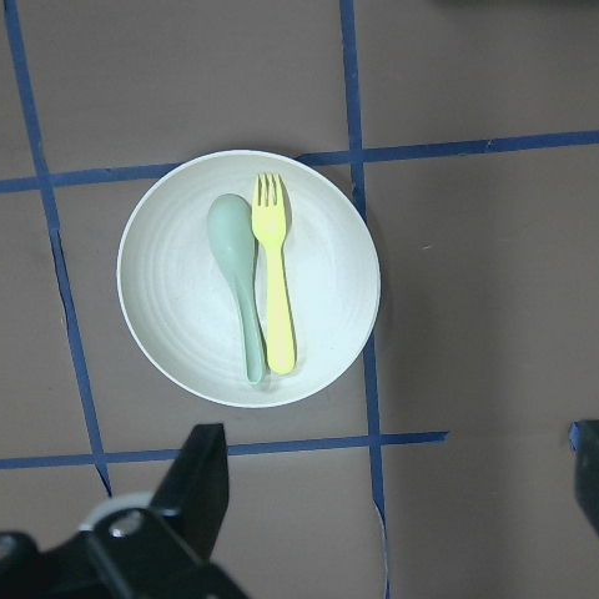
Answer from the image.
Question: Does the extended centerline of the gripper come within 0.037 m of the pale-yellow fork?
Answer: No.

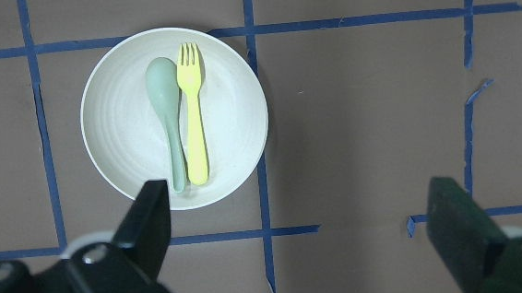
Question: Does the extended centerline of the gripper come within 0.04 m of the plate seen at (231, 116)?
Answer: No.

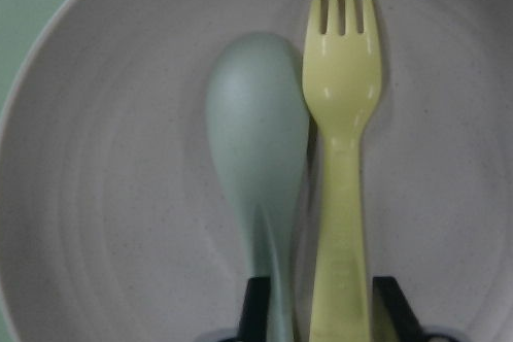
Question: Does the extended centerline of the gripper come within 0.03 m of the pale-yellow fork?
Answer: No.

